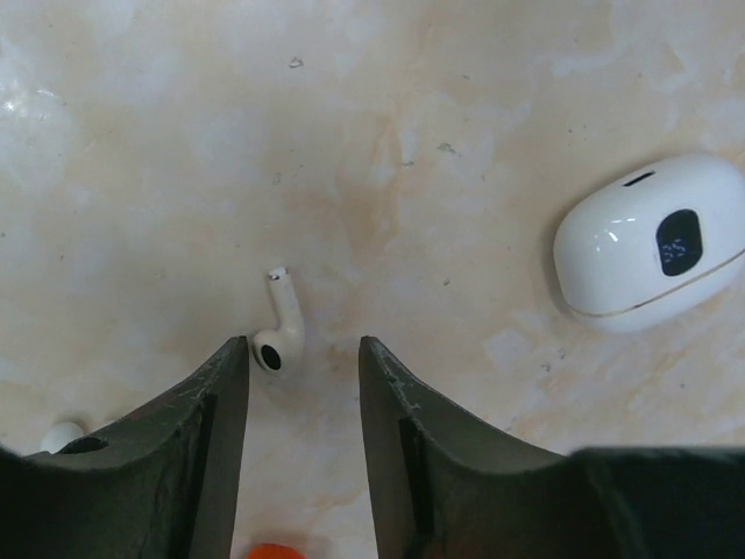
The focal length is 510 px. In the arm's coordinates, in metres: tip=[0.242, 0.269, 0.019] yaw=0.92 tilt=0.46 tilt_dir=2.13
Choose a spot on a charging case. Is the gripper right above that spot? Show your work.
Charging case: at (654, 239)
Where the gripper would land: (300, 343)
Error right in the picture ≈ 0.091 m
Error up in the picture ≈ 0.037 m
Picture right, in the arm's axes = (cos(yaw), sin(yaw)) = (cos(0.92), sin(0.92)) = (0.606, 0.796)
Picture up, in the arm's axes = (-sin(yaw), cos(yaw)) = (-0.796, 0.606)
Move = error right × picture right + error up × picture up = 0.091 × (0.606, 0.796) + 0.037 × (-0.796, 0.606) = (0.026, 0.095) m
Target = tip + move = (0.242, 0.269) + (0.026, 0.095) = (0.268, 0.364) m
Distance to move = √(0.026² + 0.095²) = 0.098 m
Lined up (within 0.02 m)? 0.098 ≥ 0.02, so no
